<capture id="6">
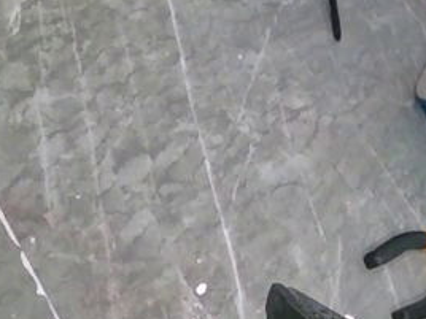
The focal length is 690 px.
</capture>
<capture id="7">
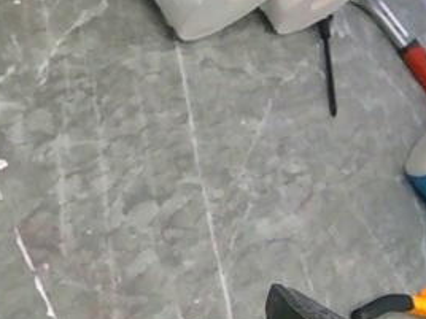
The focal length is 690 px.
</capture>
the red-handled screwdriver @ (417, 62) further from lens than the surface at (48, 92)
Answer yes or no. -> Yes
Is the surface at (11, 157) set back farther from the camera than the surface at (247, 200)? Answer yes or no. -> No
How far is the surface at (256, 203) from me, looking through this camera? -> 47.4cm
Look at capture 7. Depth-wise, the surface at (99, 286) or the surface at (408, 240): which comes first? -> The surface at (99, 286)
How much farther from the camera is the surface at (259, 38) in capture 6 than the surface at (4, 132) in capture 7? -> 12.1cm
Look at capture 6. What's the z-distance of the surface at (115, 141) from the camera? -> 37.2cm
